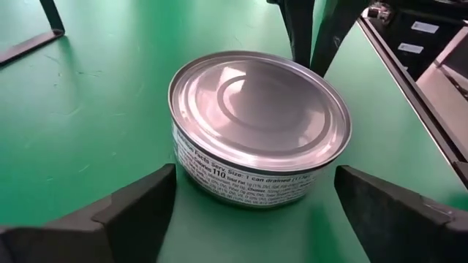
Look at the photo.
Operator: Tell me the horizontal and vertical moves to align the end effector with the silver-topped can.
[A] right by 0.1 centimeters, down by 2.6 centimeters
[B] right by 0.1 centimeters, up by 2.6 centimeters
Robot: [B]
